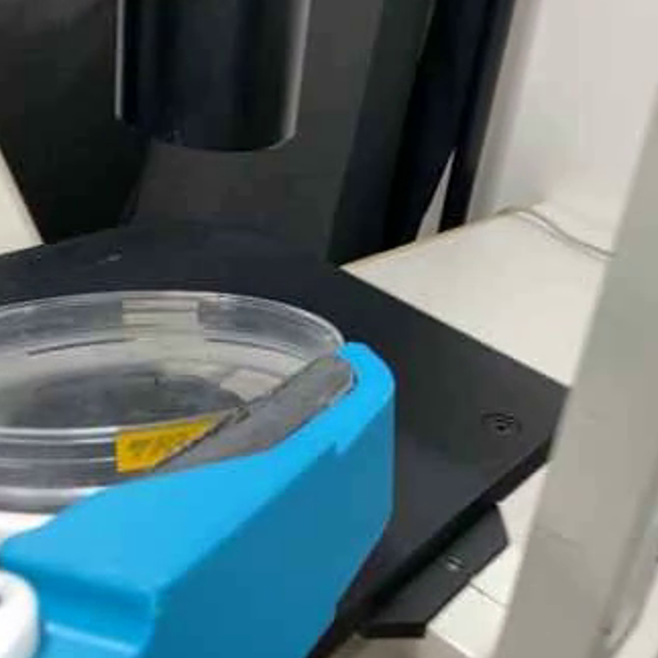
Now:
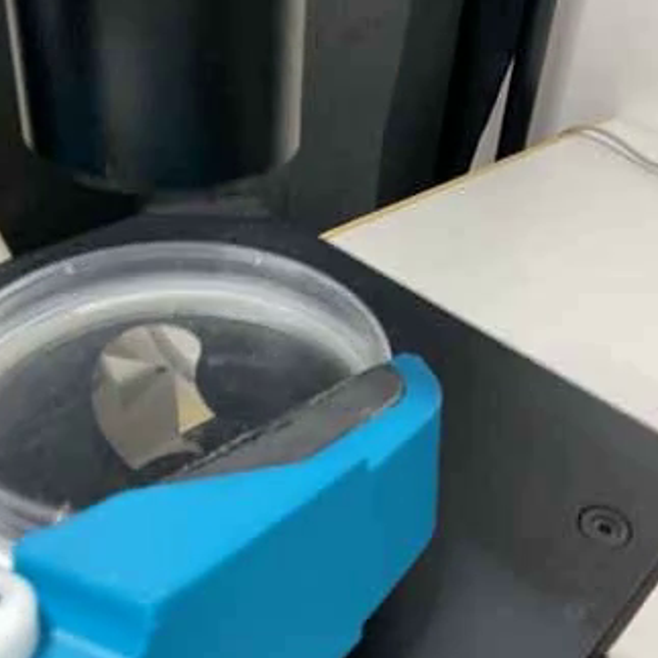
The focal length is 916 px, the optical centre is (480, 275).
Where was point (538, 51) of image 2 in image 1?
[477, 140]
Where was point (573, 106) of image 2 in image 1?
[509, 187]
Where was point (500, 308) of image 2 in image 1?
hidden
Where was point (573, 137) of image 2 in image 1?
[508, 217]
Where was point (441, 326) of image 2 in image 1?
[383, 302]
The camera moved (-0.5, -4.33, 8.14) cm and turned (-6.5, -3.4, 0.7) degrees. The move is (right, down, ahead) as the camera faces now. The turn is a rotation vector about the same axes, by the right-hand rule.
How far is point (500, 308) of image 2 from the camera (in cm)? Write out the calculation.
Same point in image 1: hidden, so can't triangulate
Depth ≈ 62.5 cm
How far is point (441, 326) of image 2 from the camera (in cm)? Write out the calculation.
Same point in image 1: (383, 302)
Lens distortion: small
Without the rotation = (383, 302) rotated by (6.5, 3.4, -0.7) degrees = (437, 199)
Parallax in y = 199 - 326 = -127 px
Pixels from centre = 199 - 275 = -76 px
Depth = (focal length × move down - pixels from centre × move ahead) / parallax = (916 × (-4.33) - (-76) × 8.14) / (-127) = (-3966.28 - (-618.64)) / (-127) = -3347.64 / (-127) = 26.4 cm
